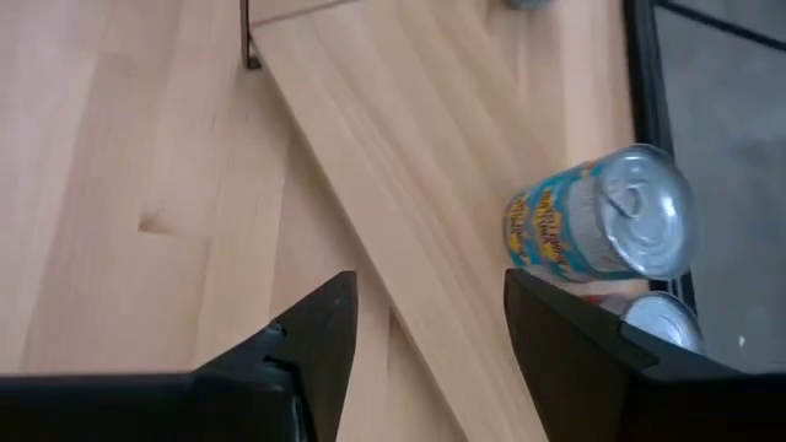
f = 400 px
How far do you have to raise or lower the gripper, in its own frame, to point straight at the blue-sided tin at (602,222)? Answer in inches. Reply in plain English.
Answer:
It's 1.2 inches down.
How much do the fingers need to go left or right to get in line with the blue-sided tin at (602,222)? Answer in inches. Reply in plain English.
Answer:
Should be 4.5 inches to the right.
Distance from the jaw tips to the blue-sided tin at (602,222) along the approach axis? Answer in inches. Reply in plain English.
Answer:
Approx. 5.0 inches.
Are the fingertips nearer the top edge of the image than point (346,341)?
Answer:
Yes.
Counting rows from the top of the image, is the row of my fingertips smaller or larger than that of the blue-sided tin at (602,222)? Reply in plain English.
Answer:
The row number is larger for the fingertips.
